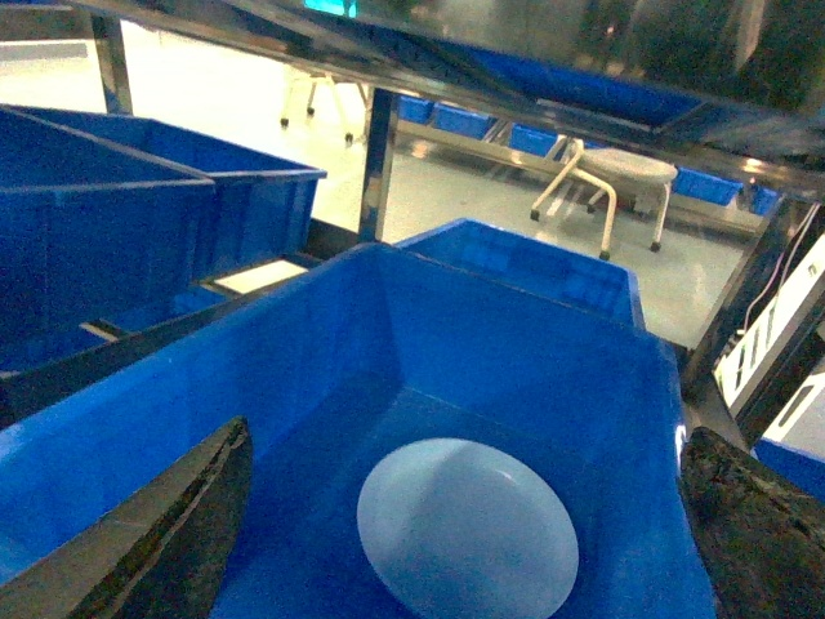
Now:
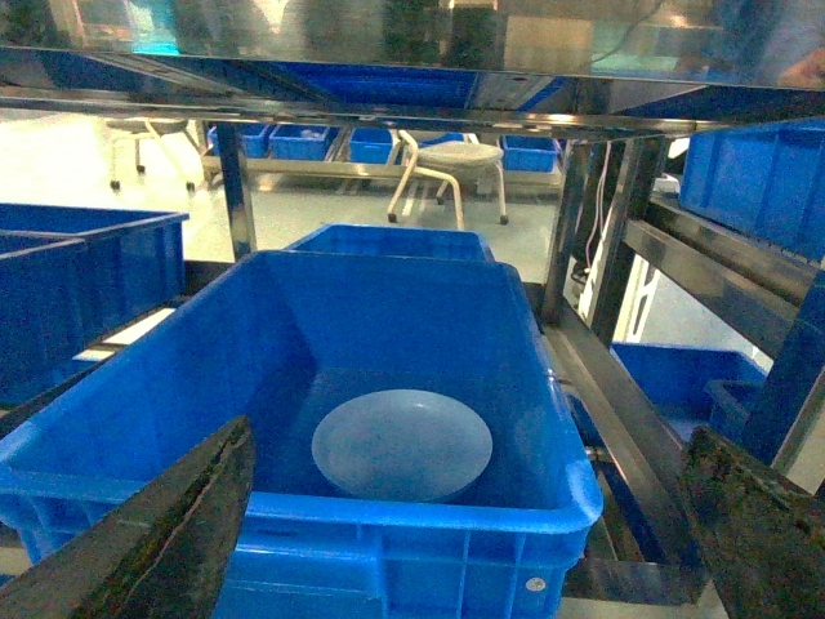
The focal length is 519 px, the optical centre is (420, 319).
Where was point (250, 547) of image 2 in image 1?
out of view
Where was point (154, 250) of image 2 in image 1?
[283, 203]
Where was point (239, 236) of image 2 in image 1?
[369, 208]
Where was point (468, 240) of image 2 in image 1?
[615, 276]
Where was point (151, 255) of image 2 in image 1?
[280, 207]
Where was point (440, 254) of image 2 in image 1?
[576, 282]
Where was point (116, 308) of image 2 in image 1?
[232, 253]
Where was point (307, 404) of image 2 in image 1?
[377, 428]
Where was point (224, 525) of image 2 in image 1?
on the gripper
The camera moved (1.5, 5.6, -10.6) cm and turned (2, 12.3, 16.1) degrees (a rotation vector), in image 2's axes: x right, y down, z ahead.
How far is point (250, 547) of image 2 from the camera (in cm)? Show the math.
In image 1: out of view, so can't triangulate
Depth: about 25.7 cm
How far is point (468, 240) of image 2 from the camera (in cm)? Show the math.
In image 1: (615, 276)
Lens distortion: small
Corrected for the turn = (615, 276) rotated by (-2, -12.3, -16.1) degrees = (481, 261)
Parallax in y = 261 - 240 = 21 px
Pixels from centre = 261 - 319 = -58 px
Depth = (focal length * move down - pixels from centre * move ahead) / parallax = (519 * 5.6 - (-58) * (-10.6)) / 21 = (2906.4 - 614.8) / 21 = 2291.6 / 21 = 109.1 cm
